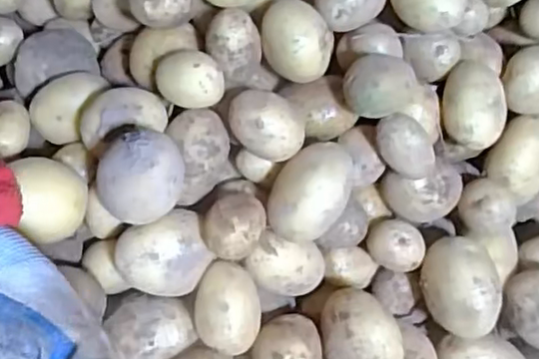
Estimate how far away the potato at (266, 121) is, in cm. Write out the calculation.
Edges: (228, 124), (304, 124)
Physical span: about 4.4 cm
Span in the image = 304 - 228 = 76 px
Focal length: about 630 px
Distance = focal length * physical span / span in the image = 630 * 4.4 / 76 = 36.5 cm
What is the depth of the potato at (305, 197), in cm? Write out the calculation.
Edges: (312, 144), (312, 241)
Physical span: about 5.6 cm
Span in the image = 241 - 144 = 97 px
Distance = focal length * physical span / span in the image = 630 * 5.6 / 97 = 36.4 cm
